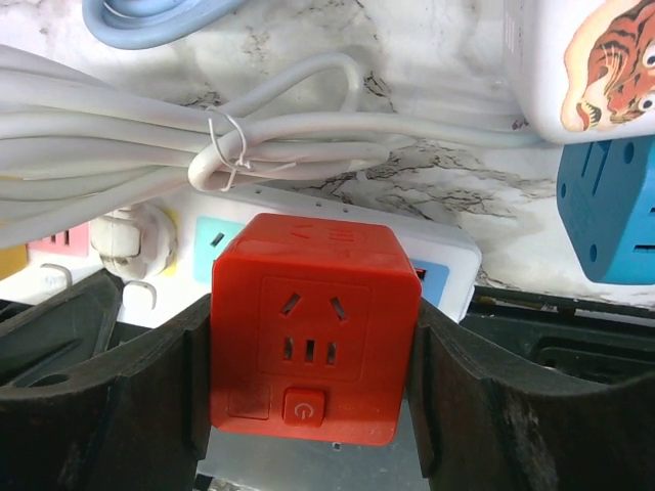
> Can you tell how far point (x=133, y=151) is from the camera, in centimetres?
13.5 centimetres, roughly.
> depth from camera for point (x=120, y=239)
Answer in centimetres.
16.2 centimetres from the camera.
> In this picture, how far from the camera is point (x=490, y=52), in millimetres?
Point (x=490, y=52) sits about 169 millimetres away.
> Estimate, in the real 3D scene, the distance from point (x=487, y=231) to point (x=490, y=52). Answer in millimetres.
~96 millimetres
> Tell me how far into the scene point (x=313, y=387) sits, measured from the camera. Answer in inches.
Depth: 4.6 inches.
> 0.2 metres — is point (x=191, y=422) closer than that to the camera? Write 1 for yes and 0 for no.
1
